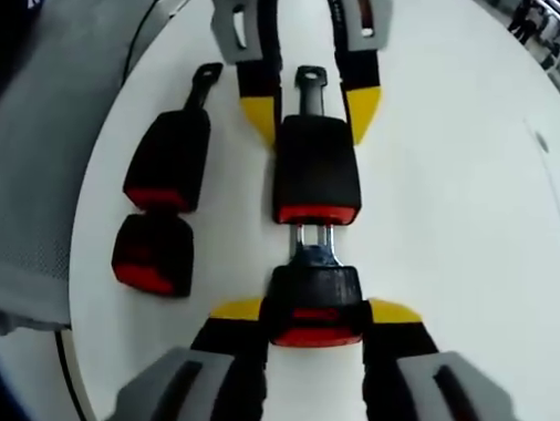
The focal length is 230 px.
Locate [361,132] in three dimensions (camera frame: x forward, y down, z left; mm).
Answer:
(140, -51, -52)

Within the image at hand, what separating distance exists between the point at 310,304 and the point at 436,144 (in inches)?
6.94

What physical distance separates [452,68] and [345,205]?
295mm

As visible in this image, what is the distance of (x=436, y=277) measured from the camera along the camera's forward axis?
0.448 feet

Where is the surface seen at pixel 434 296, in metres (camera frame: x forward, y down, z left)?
(0.132, 0.063, -0.107)

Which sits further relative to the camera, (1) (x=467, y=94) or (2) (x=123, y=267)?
(1) (x=467, y=94)

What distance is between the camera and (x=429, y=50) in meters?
0.228

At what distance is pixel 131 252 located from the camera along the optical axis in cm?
11.6

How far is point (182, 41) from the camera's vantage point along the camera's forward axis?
230 millimetres

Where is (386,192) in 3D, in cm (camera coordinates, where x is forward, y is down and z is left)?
(15.8, -1.3, -7.7)

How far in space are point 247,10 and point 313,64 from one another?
0.135m

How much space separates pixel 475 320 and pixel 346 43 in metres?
0.215

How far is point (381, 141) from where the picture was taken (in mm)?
172

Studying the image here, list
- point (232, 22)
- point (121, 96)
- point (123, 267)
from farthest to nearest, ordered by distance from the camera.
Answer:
point (121, 96)
point (123, 267)
point (232, 22)

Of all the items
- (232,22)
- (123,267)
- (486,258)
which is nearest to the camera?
(232,22)

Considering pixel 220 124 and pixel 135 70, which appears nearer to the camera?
pixel 220 124

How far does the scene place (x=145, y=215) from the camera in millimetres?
133

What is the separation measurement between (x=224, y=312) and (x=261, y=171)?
0.338ft

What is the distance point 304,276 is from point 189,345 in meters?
0.091

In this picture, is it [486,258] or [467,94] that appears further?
[467,94]

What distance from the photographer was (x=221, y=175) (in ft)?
0.539

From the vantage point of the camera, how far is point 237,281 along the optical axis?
0.463ft

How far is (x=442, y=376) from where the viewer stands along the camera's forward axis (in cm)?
4.6
